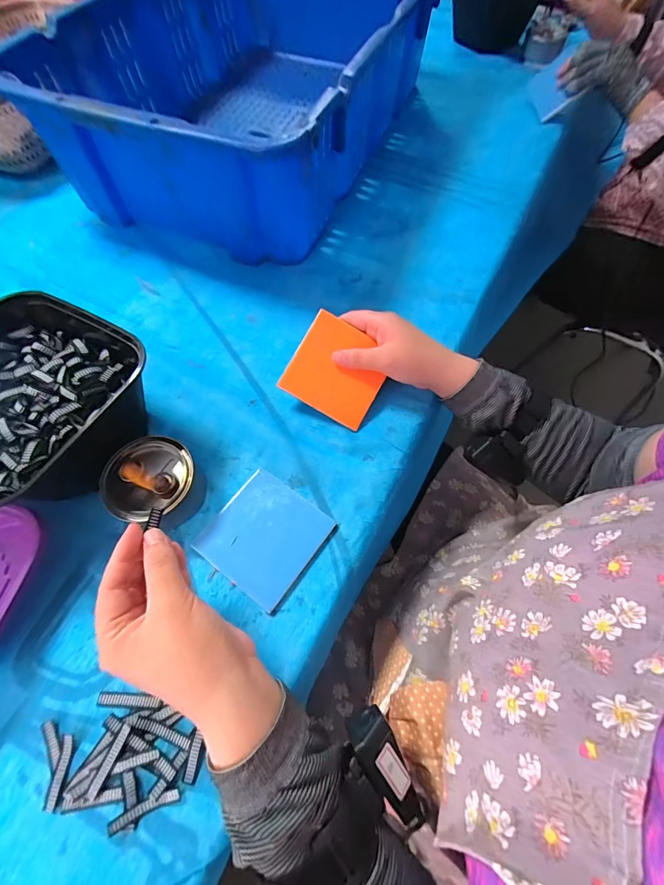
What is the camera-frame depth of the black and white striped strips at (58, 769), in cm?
27.8
